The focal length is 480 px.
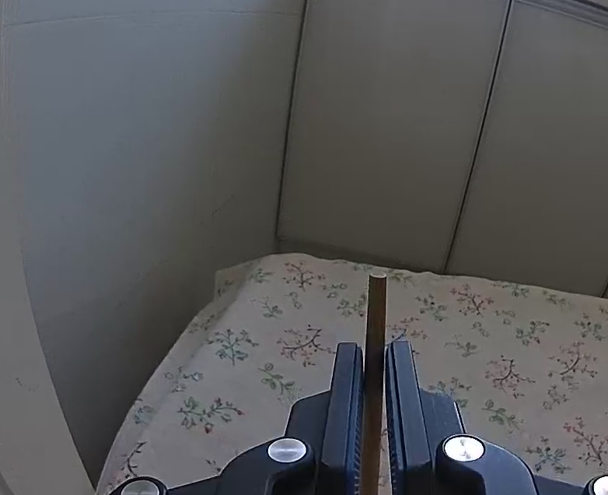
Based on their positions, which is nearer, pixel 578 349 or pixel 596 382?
pixel 596 382

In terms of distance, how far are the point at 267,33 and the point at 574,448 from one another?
2.431ft

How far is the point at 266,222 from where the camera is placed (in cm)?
105.1

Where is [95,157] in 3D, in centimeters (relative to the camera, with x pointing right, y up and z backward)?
(-19.8, 8.1, -41.6)

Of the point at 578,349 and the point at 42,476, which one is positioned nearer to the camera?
the point at 42,476

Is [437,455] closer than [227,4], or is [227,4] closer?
[437,455]

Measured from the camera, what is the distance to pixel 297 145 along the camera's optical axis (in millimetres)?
1037

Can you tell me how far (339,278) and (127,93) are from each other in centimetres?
31.2

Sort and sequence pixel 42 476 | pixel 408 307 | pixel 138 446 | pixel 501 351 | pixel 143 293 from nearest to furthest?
pixel 42 476
pixel 138 446
pixel 501 351
pixel 408 307
pixel 143 293

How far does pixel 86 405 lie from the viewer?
1.535 ft

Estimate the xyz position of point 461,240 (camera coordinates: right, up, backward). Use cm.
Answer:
(34.9, 1.4, -102.8)

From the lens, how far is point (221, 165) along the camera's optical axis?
0.726 metres

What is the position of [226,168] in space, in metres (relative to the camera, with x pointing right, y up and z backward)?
(-0.125, 0.124, -0.751)

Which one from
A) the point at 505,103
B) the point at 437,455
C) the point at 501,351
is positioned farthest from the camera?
the point at 505,103

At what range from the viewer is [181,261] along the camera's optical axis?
662 mm

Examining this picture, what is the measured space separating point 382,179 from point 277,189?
237 millimetres

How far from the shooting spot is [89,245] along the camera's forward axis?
0.437 m

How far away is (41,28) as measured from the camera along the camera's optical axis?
0.295 metres

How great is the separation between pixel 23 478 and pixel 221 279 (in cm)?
47.8

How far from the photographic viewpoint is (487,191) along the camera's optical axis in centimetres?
96.3

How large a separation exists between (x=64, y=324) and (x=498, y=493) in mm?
439

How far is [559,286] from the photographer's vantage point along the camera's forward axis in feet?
3.326

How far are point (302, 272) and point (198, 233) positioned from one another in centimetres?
21.6
